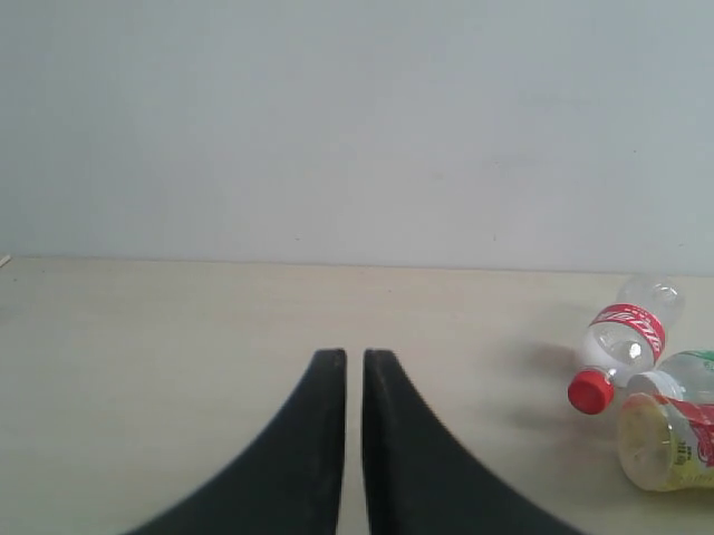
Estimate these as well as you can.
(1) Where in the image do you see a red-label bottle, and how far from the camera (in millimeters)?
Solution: (625, 336), 468 millimetres
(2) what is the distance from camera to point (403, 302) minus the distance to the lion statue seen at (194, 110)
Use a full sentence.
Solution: No lion statue in view, so I can't say.
